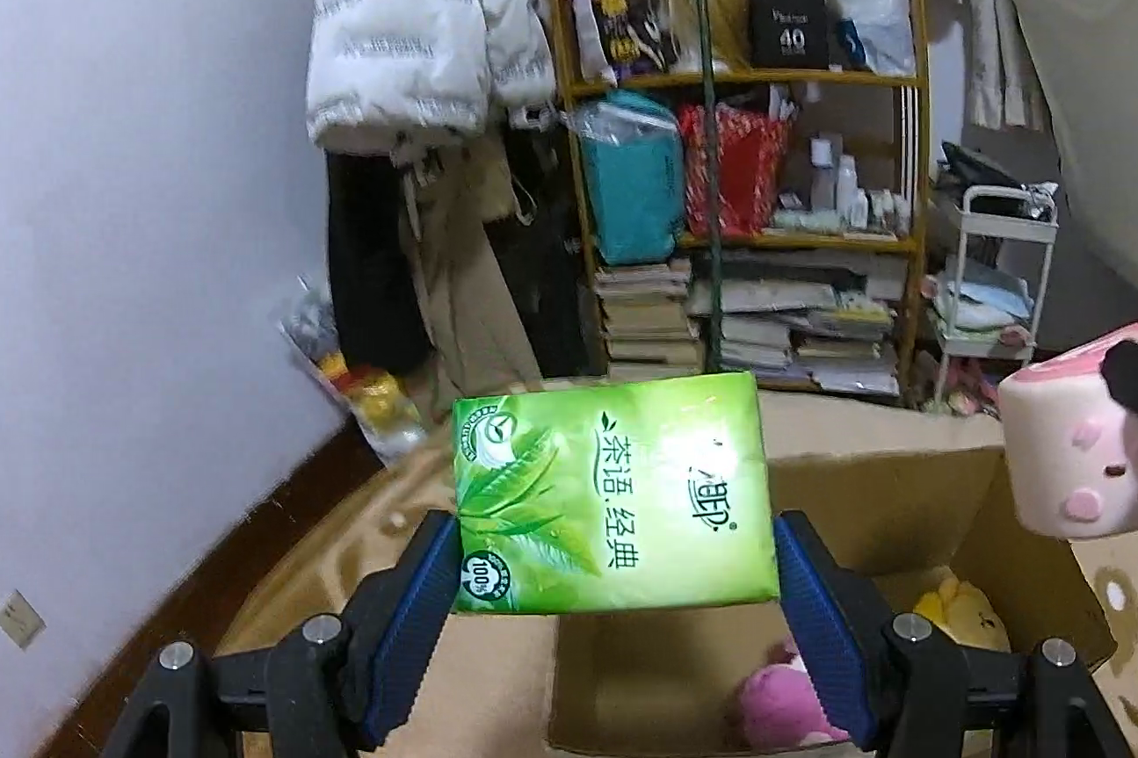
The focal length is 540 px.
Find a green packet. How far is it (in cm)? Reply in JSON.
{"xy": [616, 496], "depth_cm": 11.2}
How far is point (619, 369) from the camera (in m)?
1.212
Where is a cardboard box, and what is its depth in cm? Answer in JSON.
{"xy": [641, 695], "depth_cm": 26.9}
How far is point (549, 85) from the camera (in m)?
0.881
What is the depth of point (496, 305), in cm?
109.9
